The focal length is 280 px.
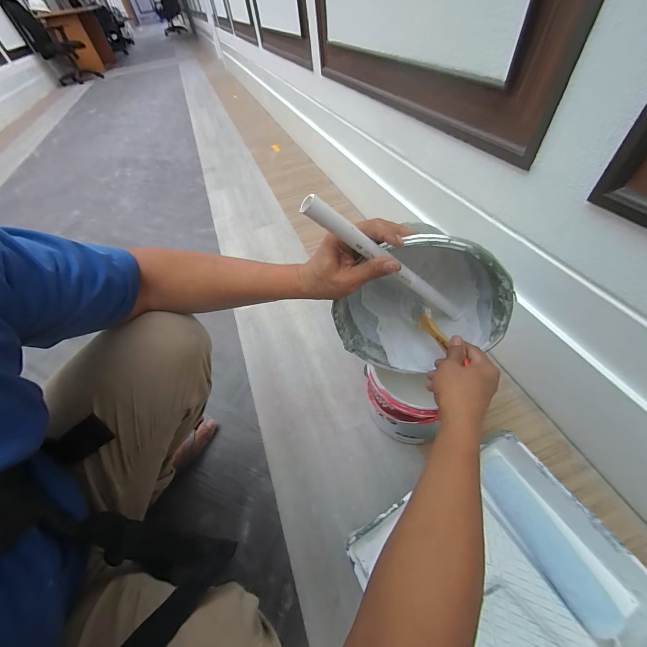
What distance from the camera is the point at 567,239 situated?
0.456 m

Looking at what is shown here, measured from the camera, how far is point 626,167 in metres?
0.356

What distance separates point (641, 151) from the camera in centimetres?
34.1

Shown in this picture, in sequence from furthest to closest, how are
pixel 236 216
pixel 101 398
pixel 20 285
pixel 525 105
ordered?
pixel 236 216, pixel 525 105, pixel 101 398, pixel 20 285

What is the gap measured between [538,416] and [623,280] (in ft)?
1.063

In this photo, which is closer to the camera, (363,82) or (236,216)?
(363,82)

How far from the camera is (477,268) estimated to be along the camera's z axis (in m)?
0.442

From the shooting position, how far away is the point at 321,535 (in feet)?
1.736

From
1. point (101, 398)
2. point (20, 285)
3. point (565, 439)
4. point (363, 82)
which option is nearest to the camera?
point (20, 285)

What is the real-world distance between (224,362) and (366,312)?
0.451 metres

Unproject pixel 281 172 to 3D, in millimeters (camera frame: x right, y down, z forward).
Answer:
(-236, -849, 1591)

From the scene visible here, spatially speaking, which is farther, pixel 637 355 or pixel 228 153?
pixel 228 153

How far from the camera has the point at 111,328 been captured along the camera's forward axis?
0.343 m

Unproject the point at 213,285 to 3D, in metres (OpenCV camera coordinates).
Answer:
(-0.144, -0.050, 0.372)

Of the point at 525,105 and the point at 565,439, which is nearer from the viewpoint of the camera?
the point at 525,105

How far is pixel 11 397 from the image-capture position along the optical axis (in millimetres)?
218

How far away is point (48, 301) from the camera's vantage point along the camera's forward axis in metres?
0.254

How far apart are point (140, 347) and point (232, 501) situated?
40.1cm

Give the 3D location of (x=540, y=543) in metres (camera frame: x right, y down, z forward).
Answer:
(0.340, 0.345, 0.444)

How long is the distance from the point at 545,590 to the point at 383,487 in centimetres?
26.4

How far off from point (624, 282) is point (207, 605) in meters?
0.632

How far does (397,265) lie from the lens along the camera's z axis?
1.052ft

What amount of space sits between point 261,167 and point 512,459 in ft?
5.999
